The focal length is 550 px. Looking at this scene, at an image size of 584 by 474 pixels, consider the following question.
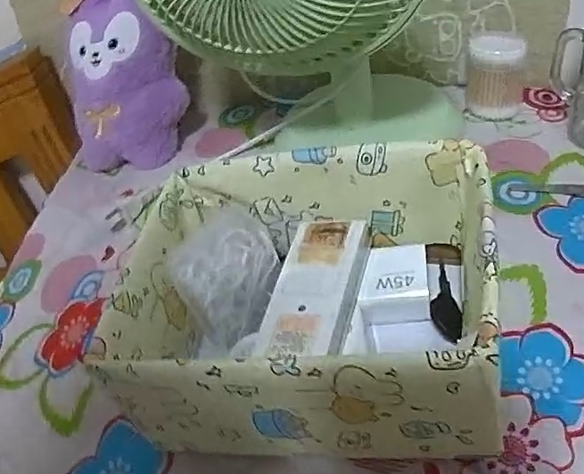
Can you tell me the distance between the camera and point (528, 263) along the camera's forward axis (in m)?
0.36

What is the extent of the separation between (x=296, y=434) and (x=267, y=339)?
5.5 cm

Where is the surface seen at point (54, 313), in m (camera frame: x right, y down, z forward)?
(-0.208, 0.052, 0.445)

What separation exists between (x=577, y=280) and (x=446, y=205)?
0.11m

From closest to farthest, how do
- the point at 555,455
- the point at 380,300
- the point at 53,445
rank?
the point at 555,455 → the point at 380,300 → the point at 53,445

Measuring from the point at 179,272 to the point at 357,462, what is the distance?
145 millimetres

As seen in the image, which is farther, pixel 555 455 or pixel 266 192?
pixel 266 192

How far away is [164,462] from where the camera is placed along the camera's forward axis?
0.31 metres

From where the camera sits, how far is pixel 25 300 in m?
0.47

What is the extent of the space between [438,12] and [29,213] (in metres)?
0.60

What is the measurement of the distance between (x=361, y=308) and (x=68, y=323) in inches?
10.01

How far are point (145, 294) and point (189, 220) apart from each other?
7.3 centimetres

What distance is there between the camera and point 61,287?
0.47 metres

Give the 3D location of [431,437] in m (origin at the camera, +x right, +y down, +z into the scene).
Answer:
(0.065, 0.095, 0.241)

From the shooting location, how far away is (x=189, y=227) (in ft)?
1.18

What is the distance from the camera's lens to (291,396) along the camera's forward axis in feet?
0.76

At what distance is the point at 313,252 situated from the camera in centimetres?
32.9

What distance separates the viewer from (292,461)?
292mm

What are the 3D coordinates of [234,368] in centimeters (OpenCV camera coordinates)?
(-2.5, 5.4, 22.7)

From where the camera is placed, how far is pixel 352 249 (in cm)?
32.1

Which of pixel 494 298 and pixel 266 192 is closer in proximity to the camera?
pixel 494 298

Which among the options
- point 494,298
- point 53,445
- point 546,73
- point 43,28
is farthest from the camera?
point 43,28

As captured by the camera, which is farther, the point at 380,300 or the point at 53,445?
the point at 53,445
